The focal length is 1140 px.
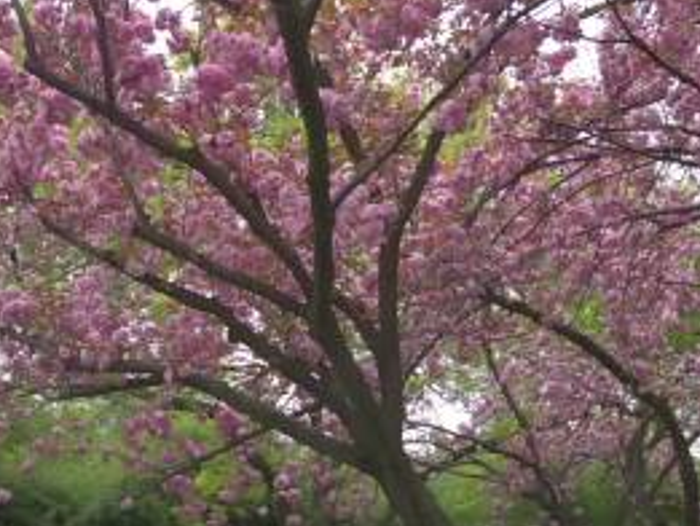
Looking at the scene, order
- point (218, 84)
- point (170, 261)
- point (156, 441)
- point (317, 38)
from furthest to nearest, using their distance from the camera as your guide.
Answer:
point (156, 441) → point (170, 261) → point (317, 38) → point (218, 84)

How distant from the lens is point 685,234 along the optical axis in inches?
333

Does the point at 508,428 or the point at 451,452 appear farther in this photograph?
the point at 508,428

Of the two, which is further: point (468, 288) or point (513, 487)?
point (513, 487)

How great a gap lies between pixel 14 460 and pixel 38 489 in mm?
1960

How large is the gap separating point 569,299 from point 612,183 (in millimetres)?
816

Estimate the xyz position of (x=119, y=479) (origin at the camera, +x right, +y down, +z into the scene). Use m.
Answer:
(-3.38, 3.17, 16.66)

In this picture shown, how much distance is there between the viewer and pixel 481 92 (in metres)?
5.08

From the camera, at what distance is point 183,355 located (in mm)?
7176

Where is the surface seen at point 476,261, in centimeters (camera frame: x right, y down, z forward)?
(68, -1, 615)

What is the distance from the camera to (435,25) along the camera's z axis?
5376 mm

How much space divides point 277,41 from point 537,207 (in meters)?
2.24

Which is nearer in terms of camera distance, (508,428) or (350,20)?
(350,20)

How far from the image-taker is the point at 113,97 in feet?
13.5

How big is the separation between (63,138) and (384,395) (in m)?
2.14

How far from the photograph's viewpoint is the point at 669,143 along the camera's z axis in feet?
21.0

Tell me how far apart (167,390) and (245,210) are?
213 cm

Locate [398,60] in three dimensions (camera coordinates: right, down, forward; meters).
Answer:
(0.24, -0.99, 5.61)

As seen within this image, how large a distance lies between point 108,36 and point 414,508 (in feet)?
7.04

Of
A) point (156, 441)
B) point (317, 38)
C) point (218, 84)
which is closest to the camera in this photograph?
point (218, 84)

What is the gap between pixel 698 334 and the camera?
10.5m

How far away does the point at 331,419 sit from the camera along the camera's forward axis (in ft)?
27.8

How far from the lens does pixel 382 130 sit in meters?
5.87
